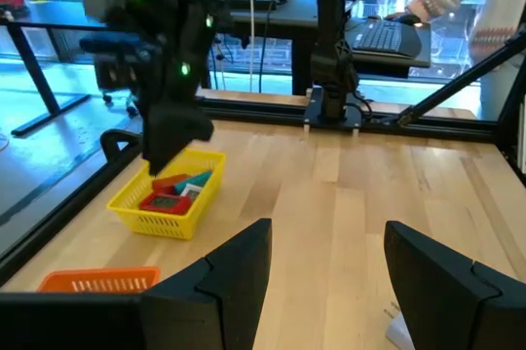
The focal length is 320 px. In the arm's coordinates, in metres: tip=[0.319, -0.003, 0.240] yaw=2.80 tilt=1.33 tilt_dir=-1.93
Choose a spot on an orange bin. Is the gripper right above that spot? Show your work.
Orange bin: pixel (123, 281)
Where the gripper would land: below the picture
Offset right in the picture ≈ -0.186 m
Offset up in the picture ≈ 0.135 m
Picture right, in the arm's axes = (cos(yaw), sin(yaw)) = (cos(2.80), sin(2.80)) = (-0.942, 0.335)
Picture up, in the arm's axes = (-sin(yaw), cos(yaw)) = (-0.335, -0.942)
Move = offset right × picture right + offset up × picture up = -0.186 × (-0.942, 0.335) + 0.135 × (-0.335, -0.942) = (0.130, -0.189) m
Goal = tip + move = (0.319, -0.003) + (0.130, -0.189) = (0.449, -0.192) m
Distance to move = √(0.130² + (-0.189)²) = 0.229 m
Lined up (within 0.02 m)? 0.229 ≥ 0.02, so no
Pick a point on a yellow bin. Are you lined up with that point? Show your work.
Yellow bin: pixel (149, 223)
Where the gripper would land: below the picture
Offset right in the picture ≈ -0.195 m
Offset up in the picture ≈ 0.230 m
Picture right, in the arm's axes = (cos(yaw), sin(yaw)) = (cos(2.80), sin(2.80)) = (-0.942, 0.335)
Picture up, in the arm's axes = (-sin(yaw), cos(yaw)) = (-0.335, -0.942)
Move = offset right × picture right + offset up × picture up = -0.195 × (-0.942, 0.335) + 0.230 × (-0.335, -0.942) = (0.107, -0.282) m
Goal = tip + move = (0.319, -0.003) + (0.107, -0.282) = (0.426, -0.285) m
Distance to move = √(0.107² + (-0.282)²) = 0.302 m
Lined up (within 0.02 m)? 0.302 ≥ 0.02, so no
